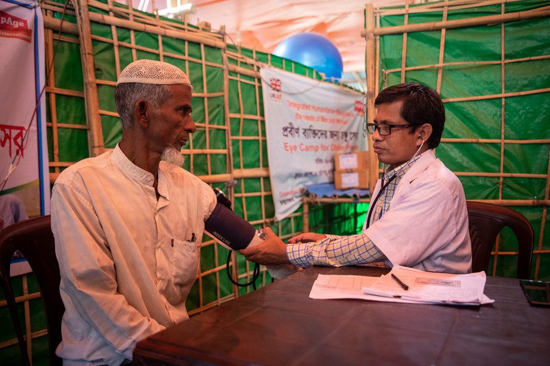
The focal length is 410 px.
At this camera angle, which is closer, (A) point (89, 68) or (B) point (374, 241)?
(B) point (374, 241)

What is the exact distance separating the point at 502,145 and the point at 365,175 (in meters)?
1.73

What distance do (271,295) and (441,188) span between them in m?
0.87

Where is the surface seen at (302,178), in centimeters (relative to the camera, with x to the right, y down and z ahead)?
(33, -6, 495)

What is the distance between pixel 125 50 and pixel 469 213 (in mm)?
2589

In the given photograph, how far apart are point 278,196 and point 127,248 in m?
3.06

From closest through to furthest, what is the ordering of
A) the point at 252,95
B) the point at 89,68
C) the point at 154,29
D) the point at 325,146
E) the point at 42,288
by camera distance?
the point at 42,288 → the point at 89,68 → the point at 154,29 → the point at 252,95 → the point at 325,146

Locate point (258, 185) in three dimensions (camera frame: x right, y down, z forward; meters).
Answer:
(-0.18, 0.03, 4.53)

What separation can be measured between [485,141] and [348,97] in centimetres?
269

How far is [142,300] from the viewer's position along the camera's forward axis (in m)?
1.56

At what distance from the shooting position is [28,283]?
252cm

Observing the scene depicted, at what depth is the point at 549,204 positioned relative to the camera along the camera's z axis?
11.0ft

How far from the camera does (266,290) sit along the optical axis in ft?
4.51

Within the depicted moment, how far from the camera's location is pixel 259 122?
4.54 meters

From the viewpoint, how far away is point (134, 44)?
10.1 ft

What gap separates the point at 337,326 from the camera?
41.1 inches

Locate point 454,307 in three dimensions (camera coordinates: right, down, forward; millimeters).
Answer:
(519, 360, 1172)

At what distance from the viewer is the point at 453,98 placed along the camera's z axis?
11.7 feet

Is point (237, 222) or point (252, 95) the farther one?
point (252, 95)

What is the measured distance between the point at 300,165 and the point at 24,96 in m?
3.10

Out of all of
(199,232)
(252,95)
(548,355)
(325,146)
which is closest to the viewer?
(548,355)

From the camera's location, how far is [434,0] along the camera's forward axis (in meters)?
4.24

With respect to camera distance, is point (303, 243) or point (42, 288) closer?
point (42, 288)
